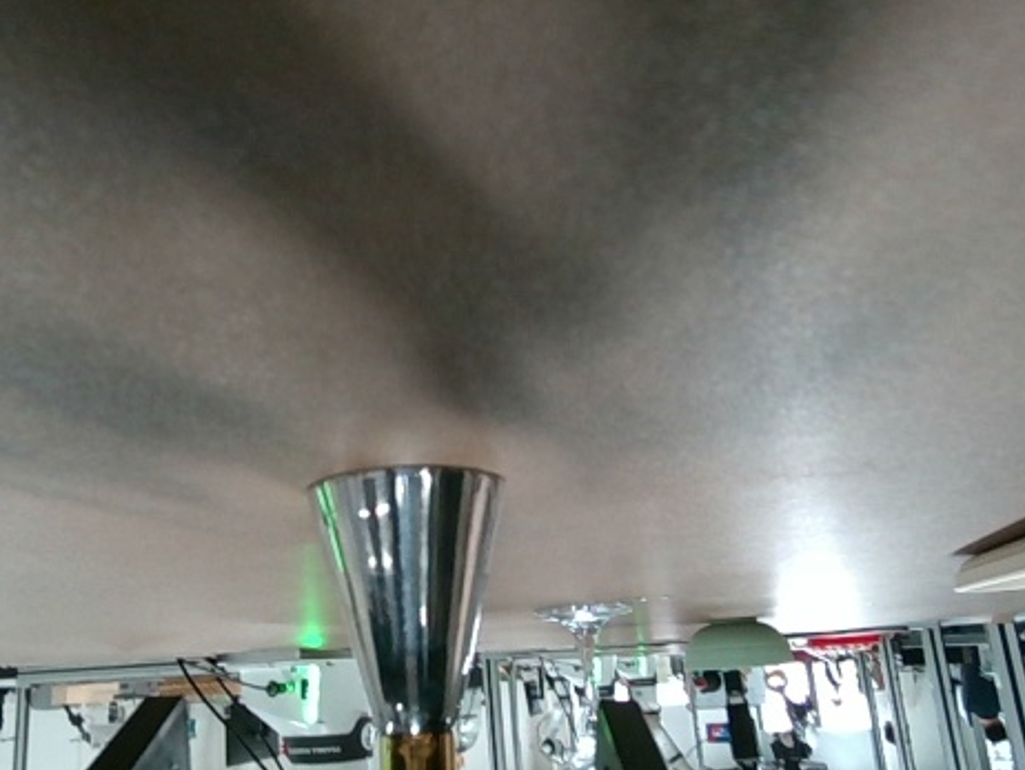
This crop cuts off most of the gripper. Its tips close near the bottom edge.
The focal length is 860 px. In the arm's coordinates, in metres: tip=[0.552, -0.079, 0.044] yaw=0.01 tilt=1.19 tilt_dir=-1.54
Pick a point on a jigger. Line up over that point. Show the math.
Jigger: at (407, 562)
Spot straight below the gripper: (390, 763)
Error right in the picture: about 0.006 m
Error up in the picture: about 0.020 m
Picture right, in the arm's axes = (cos(yaw), sin(yaw)) = (cos(0.01), sin(0.01)) = (1.000, 0.010)
Picture up, in the arm's axes = (-sin(yaw), cos(yaw)) = (-0.010, 1.000)
Move = error right * picture right + error up * picture up = 0.006 * (1.000, 0.010) + 0.020 * (-0.010, 1.000) = (0.006, 0.020) m
New position = tip + move = (0.552, -0.079) + (0.006, 0.020) = (0.558, -0.059) m
Length of the move = sqrt(0.006^2 + 0.020^2) = 0.021 m
Lined up to begin with (within 0.02 m)? 0.021 >= 0.02, so no
